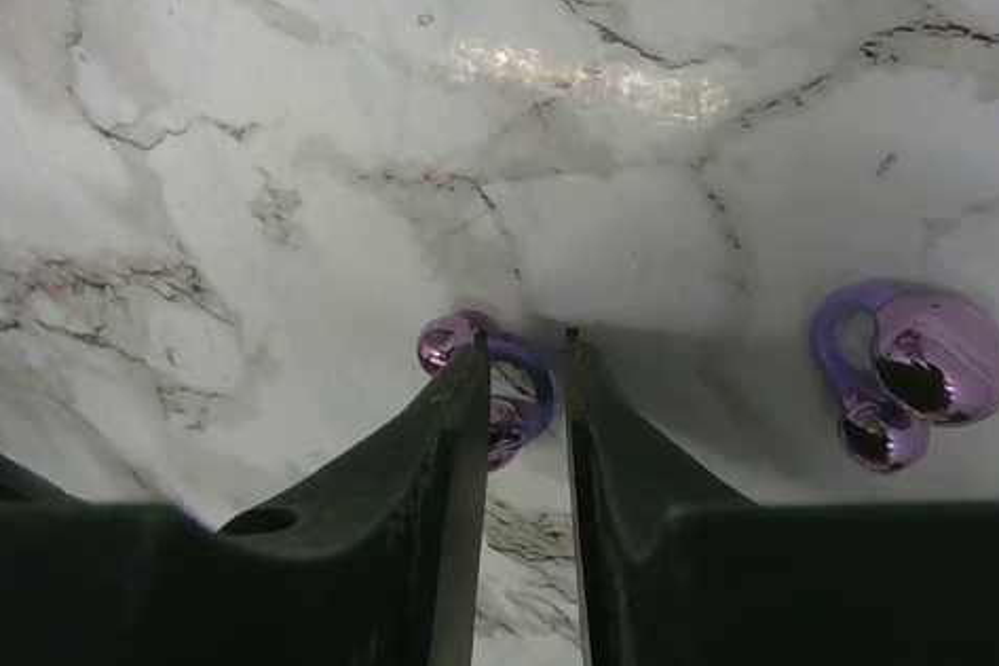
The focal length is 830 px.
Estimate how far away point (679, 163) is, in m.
0.13
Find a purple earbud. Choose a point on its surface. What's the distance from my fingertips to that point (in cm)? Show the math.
Where the fingertips would meet: pixel (527, 366), depth ≈ 14.9 cm
Purple earbud: pixel (943, 362), depth ≈ 10.6 cm
Ahead = object depth - fingertip depth = 10.6 - 14.9 = -4.3 cm
Right of the fingertips ≈ 5.5 cm
Down from the fingertips ≈ -0.6 cm
Straight-line distance = √(ahead² + right² + down²) = √((-4.3)² + 5.5² + (-0.6)²) = 7.0 cm
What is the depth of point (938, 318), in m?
0.11
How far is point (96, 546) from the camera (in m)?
0.03
